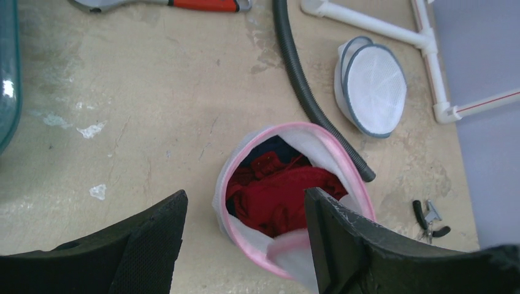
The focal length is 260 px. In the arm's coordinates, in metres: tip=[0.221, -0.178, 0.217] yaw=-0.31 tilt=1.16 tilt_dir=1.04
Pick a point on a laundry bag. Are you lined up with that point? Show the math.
Laundry bag: pixel (293, 150)
Where the gripper would land if it went straight down: (181, 209)
Offset right in the image ≈ 0.100 m
Offset up in the image ≈ 0.065 m
Image right, in the arm's axes = (cos(yaw), sin(yaw)) = (cos(-0.31), sin(-0.31)) = (0.952, -0.305)
Image up, in the arm's axes = (-sin(yaw), cos(yaw)) = (0.305, 0.952)
Move = offset right × image right + offset up × image up = 0.100 × (0.952, -0.305) + 0.065 × (0.305, 0.952) = (0.115, 0.031) m
Goal = tip + move = (0.221, -0.178) + (0.115, 0.031) = (0.336, -0.147) m
Distance to move = √(0.115² + 0.031²) = 0.119 m
Lined up (within 0.02 m)? 0.119 ≥ 0.02, so no
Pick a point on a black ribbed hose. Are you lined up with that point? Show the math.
Black ribbed hose: pixel (314, 113)
Where the gripper would land if it went straight down: (181, 209)
Offset right in the image ≈ 0.194 m
Offset up in the image ≈ 0.158 m
Image right, in the arm's axes = (cos(yaw), sin(yaw)) = (cos(-0.31), sin(-0.31)) = (0.952, -0.305)
Image up, in the arm's axes = (-sin(yaw), cos(yaw)) = (0.305, 0.952)
Move = offset right × image right + offset up × image up = 0.194 × (0.952, -0.305) + 0.158 × (0.305, 0.952) = (0.233, 0.091) m
Goal = tip + move = (0.221, -0.178) + (0.233, 0.091) = (0.454, -0.087) m
Distance to move = √(0.233² + 0.091²) = 0.250 m
Lined up (within 0.02 m)? 0.250 ≥ 0.02, so no
